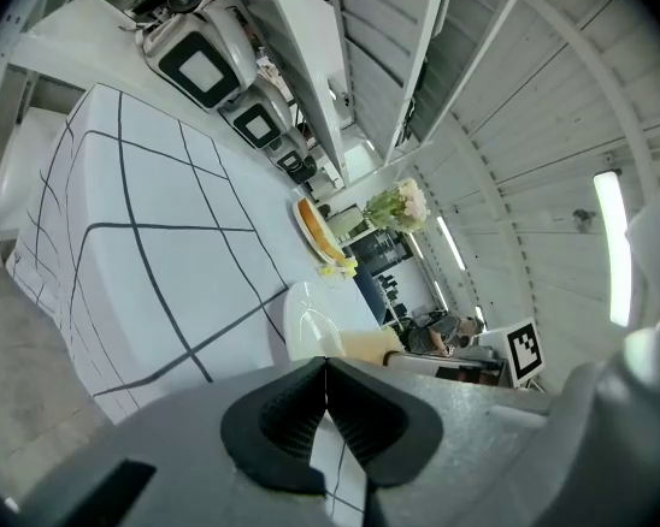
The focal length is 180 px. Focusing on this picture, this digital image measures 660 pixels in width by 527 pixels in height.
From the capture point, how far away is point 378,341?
0.19 m

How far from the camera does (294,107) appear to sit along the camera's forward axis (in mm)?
2631

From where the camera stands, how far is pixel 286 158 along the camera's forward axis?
1069 mm

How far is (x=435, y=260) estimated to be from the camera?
4384 millimetres

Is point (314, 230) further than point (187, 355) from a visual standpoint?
Yes

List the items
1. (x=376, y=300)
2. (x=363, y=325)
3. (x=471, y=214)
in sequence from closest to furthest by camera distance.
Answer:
(x=363, y=325) → (x=376, y=300) → (x=471, y=214)

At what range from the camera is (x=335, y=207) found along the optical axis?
510.1 cm

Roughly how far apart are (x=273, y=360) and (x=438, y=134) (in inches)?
145.70

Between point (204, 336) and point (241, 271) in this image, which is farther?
point (241, 271)

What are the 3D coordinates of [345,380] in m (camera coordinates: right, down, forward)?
(0.008, 0.059, 0.082)

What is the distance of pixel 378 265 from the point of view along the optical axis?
5123 mm

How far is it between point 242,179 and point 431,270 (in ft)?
16.70

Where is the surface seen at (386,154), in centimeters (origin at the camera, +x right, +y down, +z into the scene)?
(48.9, -95.2, 142.3)

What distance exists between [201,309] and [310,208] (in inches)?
11.47

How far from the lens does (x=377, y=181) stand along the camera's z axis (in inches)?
181.24

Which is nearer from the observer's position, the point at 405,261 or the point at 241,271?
the point at 241,271

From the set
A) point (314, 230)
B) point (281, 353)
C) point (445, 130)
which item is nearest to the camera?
point (281, 353)

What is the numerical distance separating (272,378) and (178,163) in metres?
0.17

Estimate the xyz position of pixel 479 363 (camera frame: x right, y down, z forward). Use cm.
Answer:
(16.1, 10.6, 14.7)

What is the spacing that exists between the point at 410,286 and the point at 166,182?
5.30 metres

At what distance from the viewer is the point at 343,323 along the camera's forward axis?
29.3 cm

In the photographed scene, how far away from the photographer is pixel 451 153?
8.036 ft

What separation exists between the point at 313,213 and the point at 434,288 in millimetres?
5160
